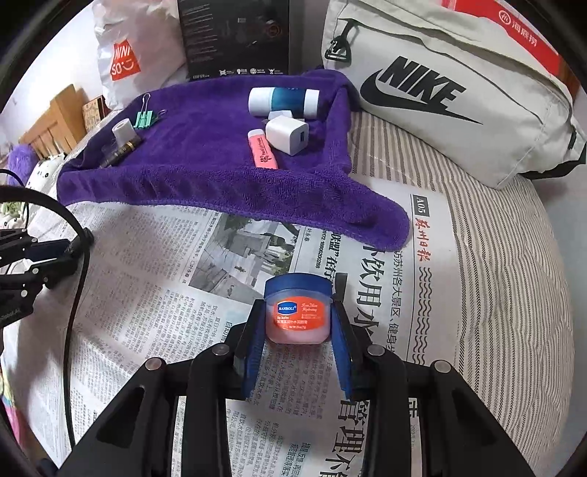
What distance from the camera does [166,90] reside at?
244mm

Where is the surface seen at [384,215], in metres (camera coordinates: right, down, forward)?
(0.052, -0.021, 0.127)

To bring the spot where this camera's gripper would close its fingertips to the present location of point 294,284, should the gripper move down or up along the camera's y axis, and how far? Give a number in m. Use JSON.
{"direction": "up", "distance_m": 0.019}

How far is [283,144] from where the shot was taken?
0.575 feet

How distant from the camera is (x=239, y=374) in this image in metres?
0.070

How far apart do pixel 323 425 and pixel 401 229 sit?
0.124m

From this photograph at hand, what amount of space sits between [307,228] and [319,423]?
0.120m

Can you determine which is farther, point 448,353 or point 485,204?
point 485,204

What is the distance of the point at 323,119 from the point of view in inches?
8.48

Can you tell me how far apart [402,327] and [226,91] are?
1.099 feet

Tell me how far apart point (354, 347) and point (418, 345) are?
0.060m

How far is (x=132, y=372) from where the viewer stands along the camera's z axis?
0.095m

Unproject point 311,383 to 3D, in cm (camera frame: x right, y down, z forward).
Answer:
(0.7, 6.9, 10.2)

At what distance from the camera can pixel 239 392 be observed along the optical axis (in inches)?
2.57

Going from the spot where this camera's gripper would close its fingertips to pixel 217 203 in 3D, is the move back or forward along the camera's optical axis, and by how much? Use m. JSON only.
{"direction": "forward", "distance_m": 0.024}

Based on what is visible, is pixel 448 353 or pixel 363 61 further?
pixel 363 61

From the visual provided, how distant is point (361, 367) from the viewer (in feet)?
0.233

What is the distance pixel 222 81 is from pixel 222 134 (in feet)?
0.388

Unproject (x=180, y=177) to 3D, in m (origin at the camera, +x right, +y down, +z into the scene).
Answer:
(-0.082, -0.050, 0.135)

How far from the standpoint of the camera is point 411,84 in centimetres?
17.2

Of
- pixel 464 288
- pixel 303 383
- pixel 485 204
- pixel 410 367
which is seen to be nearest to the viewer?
pixel 410 367

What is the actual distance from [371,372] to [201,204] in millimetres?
153

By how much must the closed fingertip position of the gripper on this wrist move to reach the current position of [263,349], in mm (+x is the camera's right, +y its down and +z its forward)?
(-20, 17, -17)

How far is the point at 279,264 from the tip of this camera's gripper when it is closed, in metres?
0.032

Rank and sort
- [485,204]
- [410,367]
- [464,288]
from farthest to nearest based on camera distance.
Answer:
[485,204] > [464,288] > [410,367]

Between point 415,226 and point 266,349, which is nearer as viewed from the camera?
point 266,349

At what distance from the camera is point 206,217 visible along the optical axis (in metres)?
0.158
